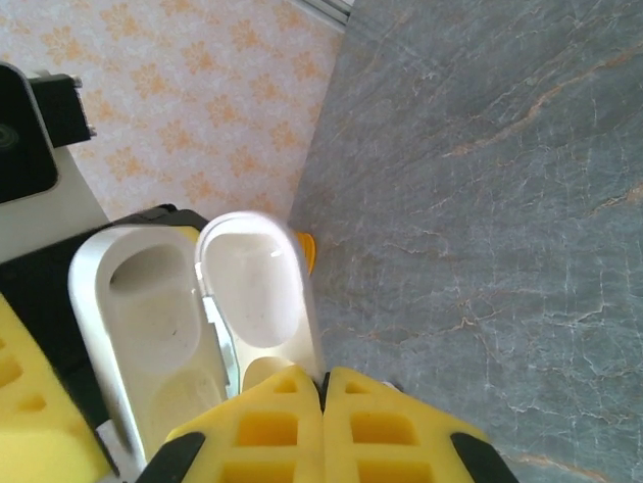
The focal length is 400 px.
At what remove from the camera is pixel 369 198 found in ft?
1.64

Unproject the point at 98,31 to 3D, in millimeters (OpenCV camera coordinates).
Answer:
(-348, -329, 619)

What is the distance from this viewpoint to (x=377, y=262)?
0.45 m

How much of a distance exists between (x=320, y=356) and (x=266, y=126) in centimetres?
72.1

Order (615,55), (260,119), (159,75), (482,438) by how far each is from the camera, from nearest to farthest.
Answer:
(482,438) < (615,55) < (159,75) < (260,119)

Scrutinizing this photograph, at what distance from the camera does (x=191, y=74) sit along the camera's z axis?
2.246 feet

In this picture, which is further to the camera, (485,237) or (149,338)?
(485,237)

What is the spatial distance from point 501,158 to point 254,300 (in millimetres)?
310

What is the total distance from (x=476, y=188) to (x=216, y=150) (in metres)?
0.51

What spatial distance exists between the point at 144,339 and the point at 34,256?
2.84 inches

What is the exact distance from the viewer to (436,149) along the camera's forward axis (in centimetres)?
41.1

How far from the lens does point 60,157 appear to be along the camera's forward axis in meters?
0.14

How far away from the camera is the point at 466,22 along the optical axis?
418mm

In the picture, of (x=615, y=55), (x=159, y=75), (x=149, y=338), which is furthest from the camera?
(x=159, y=75)

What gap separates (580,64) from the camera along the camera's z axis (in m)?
0.29

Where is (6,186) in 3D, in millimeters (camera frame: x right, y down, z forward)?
(-100, -17, 126)

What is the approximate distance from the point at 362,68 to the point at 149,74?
0.35m

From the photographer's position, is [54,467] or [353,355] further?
[353,355]

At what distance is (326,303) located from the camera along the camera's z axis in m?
0.53

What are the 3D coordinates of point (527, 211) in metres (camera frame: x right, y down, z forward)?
(0.157, -0.023, 0.300)

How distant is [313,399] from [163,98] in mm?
709

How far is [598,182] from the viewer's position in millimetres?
259

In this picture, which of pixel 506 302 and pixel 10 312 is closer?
pixel 10 312
